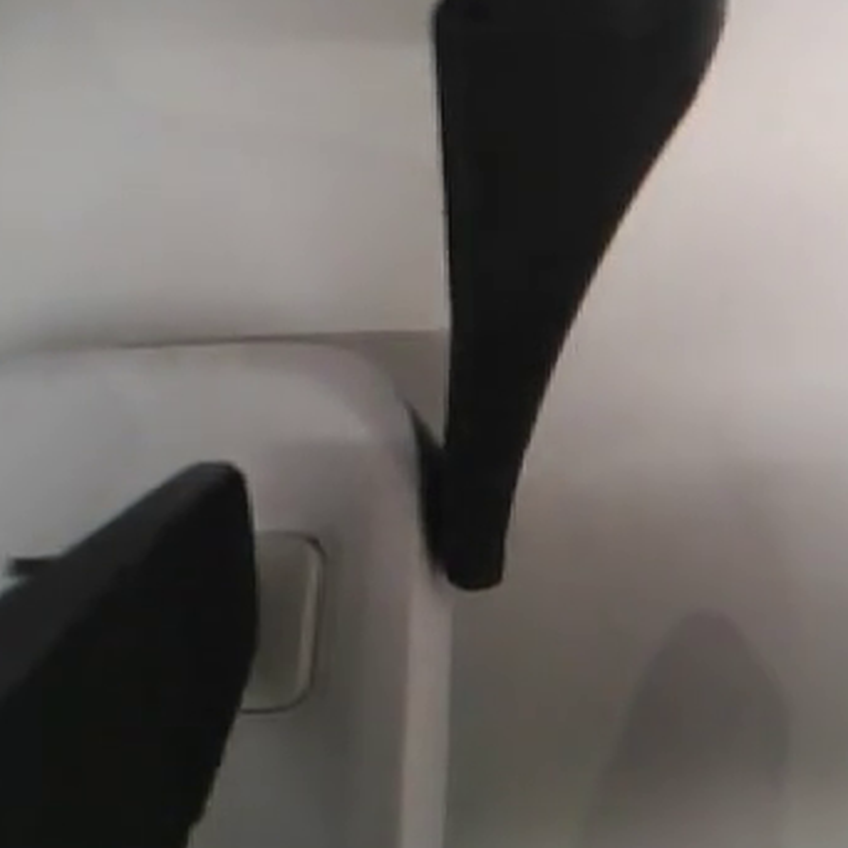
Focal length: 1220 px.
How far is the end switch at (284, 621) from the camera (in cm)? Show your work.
Real size: about 1.8 cm
Endpoints: (276, 710), (292, 535)
Size in the image = sqrt((292 - 276)^2 + (710 - 535)^2) = 176 px
Depth = focal length * real size / size in the image = 1220 * 1.8 / 176 = 12.5 cm
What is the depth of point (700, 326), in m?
0.168
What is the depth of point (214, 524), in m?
0.107
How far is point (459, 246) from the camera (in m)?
0.112
